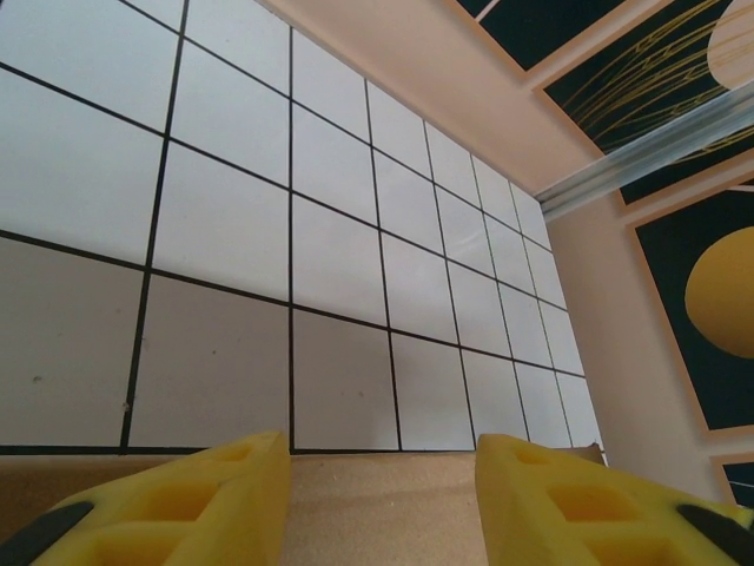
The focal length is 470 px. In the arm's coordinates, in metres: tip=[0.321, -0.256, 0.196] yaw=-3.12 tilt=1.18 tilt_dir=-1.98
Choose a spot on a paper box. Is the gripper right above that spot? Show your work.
Paper box: pixel (383, 513)
Where the gripper would land: (85, 511)
Error right in the picture ≈ 0.161 m
Error up in the picture ≈ 0.007 m
Picture right, in the arm's axes = (cos(yaw), sin(yaw)) = (cos(-3.12), sin(-3.12)) = (-1.000, -0.022)
Picture up, in the arm's axes = (-sin(yaw), cos(yaw)) = (0.022, -1.000)
Move = error right · picture right + error up · picture up = 0.161 · (-1.000, -0.022) + 0.007 · (0.022, -1.000) = (-0.161, -0.011) m
New position = tip + move = (0.321, -0.256) + (-0.161, -0.011) = (0.160, -0.267) m
Distance to move = √((-0.161)² + (-0.011)²) = 0.161 m
Lined up (within 0.02 m)? 0.161 ≥ 0.02, so no
